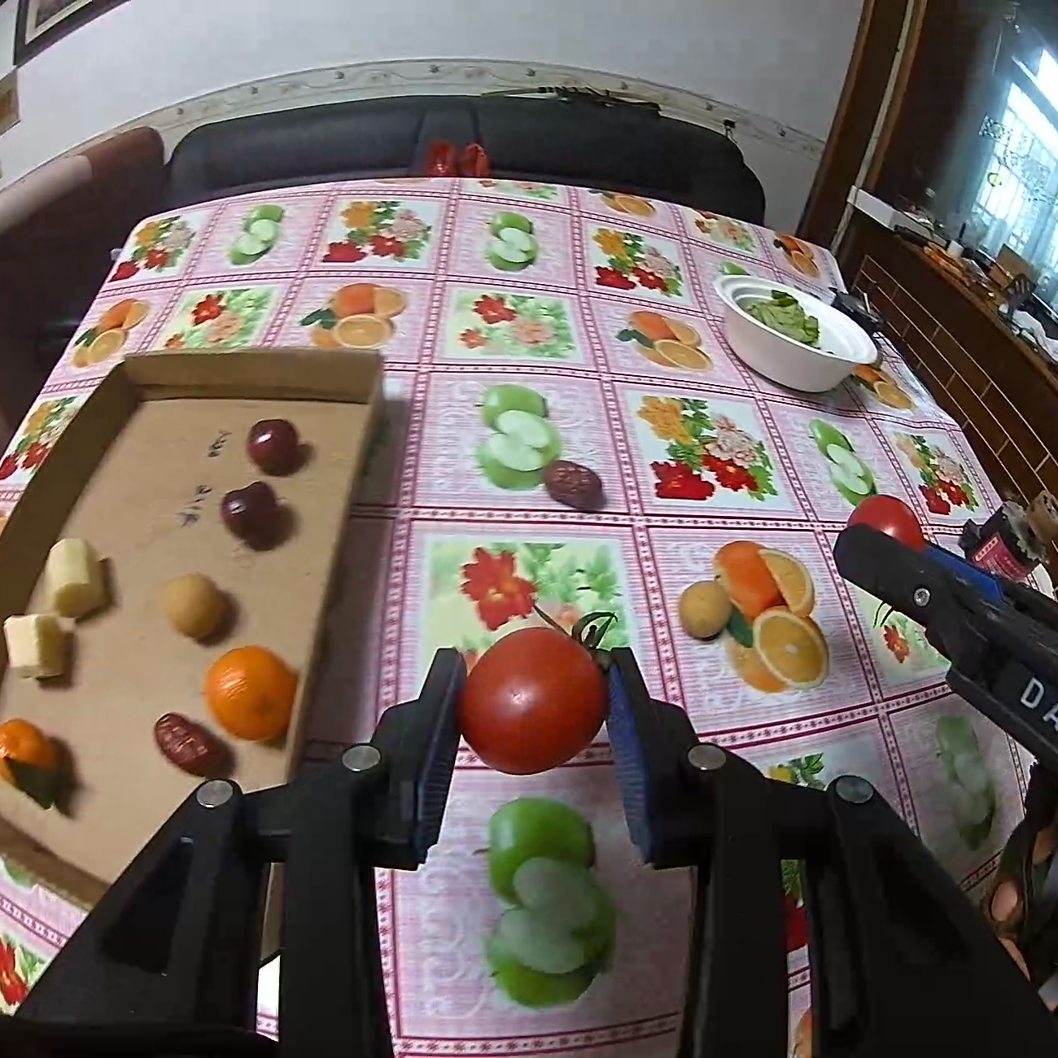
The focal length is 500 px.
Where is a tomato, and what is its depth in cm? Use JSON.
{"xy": [532, 703], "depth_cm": 9.9}
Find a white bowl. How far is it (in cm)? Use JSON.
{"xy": [812, 369], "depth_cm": 32.4}
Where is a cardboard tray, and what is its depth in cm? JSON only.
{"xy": [152, 449], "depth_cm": 24.5}
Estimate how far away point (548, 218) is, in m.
0.426
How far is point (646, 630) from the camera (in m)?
0.227
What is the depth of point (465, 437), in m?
0.285
